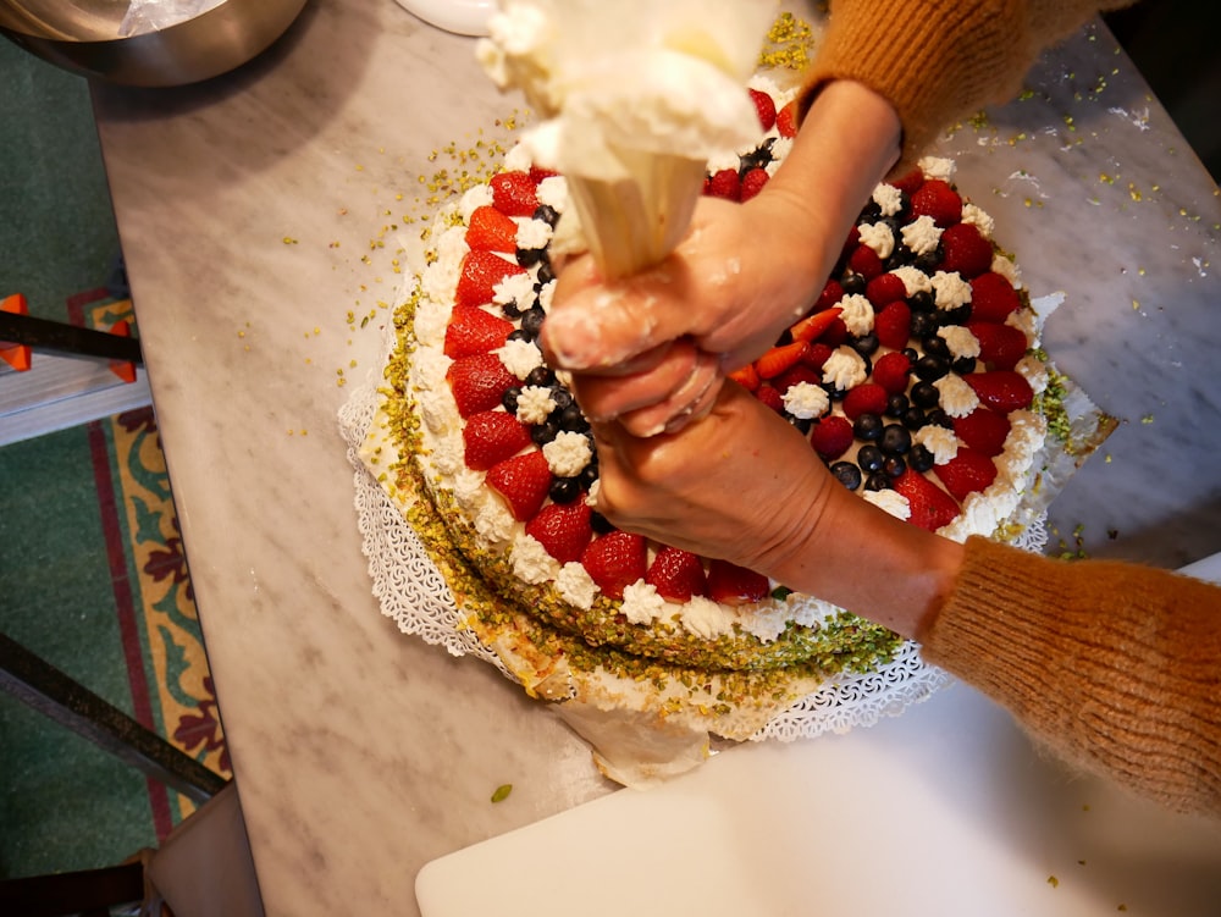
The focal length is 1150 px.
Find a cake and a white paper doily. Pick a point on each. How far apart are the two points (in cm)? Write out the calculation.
Cake: at (838, 376), depth ≈ 51.9 cm
White paper doily: at (442, 617), depth ≈ 57.0 cm
Gap in the image plane ≈ 22.0 cm
Depth gap = 57.0 - 51.9 = 5.1 cm
Total distance = sqrt(gap in the image plane^2 + depth gap^2) = sqrt(22.0^2 + 5.1^2) = 22.6 cm
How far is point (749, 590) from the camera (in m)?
0.51
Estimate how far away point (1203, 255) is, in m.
0.66
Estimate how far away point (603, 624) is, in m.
0.52
